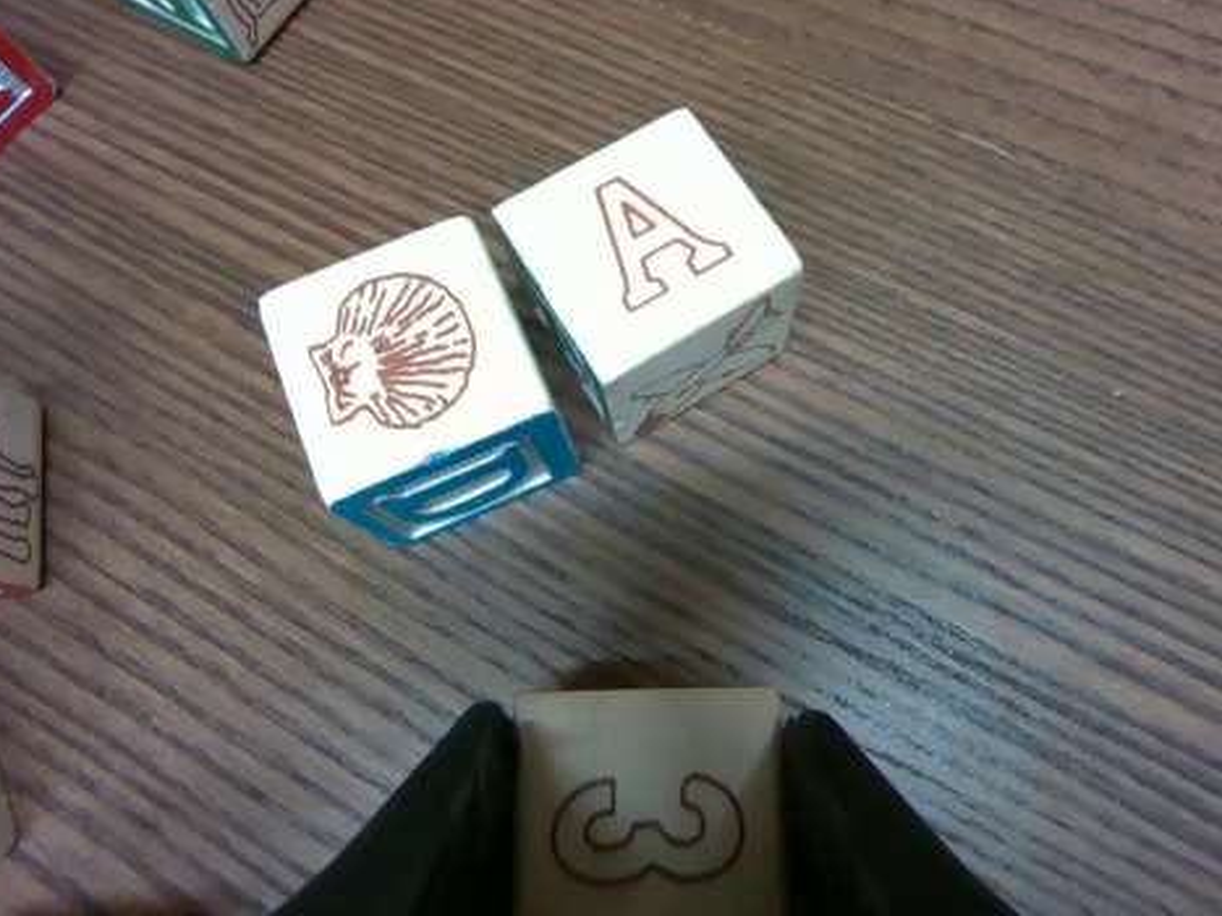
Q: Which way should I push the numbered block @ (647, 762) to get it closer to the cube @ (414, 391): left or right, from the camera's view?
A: left
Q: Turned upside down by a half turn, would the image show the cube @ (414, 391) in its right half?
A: yes
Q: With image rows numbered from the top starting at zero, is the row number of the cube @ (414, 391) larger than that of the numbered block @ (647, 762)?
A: no
